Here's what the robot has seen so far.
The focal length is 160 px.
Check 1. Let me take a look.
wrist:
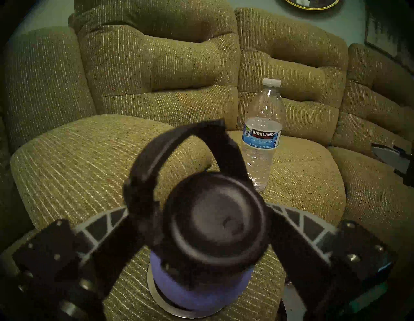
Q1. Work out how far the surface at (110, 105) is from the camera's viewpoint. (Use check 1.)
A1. 469 mm

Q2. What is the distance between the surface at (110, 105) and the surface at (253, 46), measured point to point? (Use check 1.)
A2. 723 mm

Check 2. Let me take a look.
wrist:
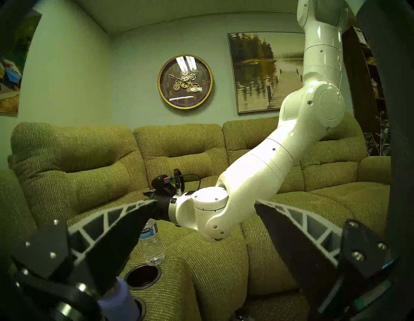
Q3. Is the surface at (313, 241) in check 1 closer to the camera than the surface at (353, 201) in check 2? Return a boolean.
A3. true

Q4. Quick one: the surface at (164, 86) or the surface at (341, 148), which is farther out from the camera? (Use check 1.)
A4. the surface at (341, 148)

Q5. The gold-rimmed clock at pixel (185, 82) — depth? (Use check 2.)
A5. 1650 mm

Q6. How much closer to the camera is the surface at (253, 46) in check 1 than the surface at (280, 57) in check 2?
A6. 843 mm

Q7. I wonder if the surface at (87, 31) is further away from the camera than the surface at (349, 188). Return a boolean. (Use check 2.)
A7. true

